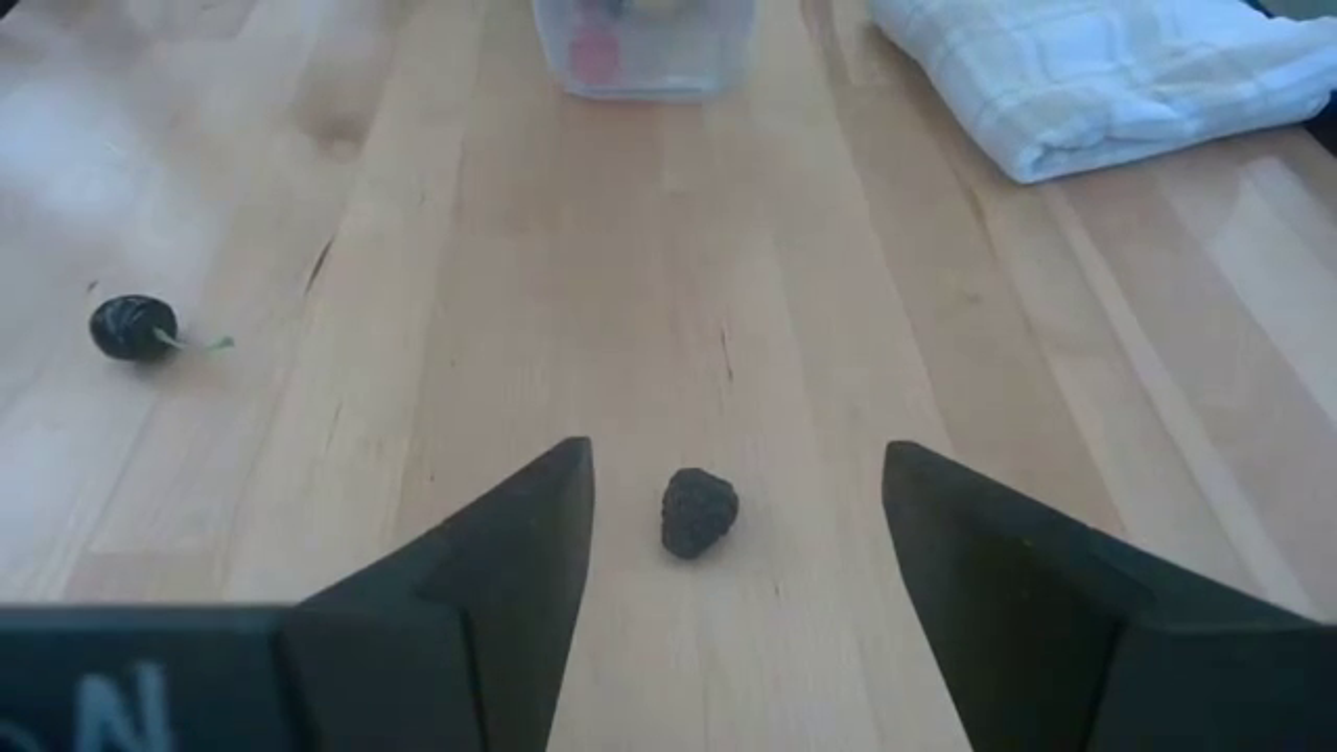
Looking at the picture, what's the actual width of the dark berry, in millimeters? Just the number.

22

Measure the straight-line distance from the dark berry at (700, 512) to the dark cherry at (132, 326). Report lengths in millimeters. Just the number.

210

